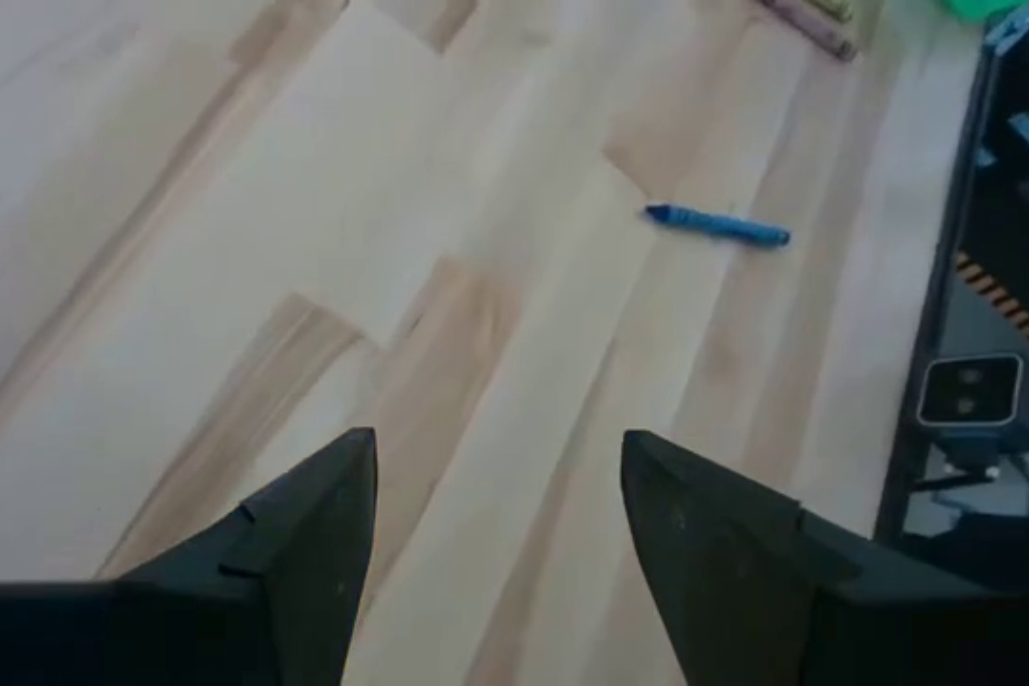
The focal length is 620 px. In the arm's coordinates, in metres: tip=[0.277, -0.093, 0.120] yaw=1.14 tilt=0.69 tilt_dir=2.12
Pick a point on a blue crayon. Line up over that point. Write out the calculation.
Blue crayon: at (721, 227)
Where the gripper would land: (328, 469)
Offset right in the image ≈ 0.195 m
Offset up in the image ≈ 0.121 m
Image right, in the arm's axes = (cos(yaw), sin(yaw)) = (cos(1.14), sin(1.14)) = (0.418, 0.909)
Image up, in the arm's axes = (-sin(yaw), cos(yaw)) = (-0.909, 0.418)
Move = offset right × image right + offset up × image up = 0.195 × (0.418, 0.909) + 0.121 × (-0.909, 0.418) = (-0.028, 0.228) m
New position = tip + move = (0.277, -0.093) + (-0.028, 0.228) = (0.249, 0.135) m
Distance to move = √((-0.028)² + 0.228²) = 0.230 m
Lined up to begin with (within 0.02 m)? 0.230 ≥ 0.02, so no
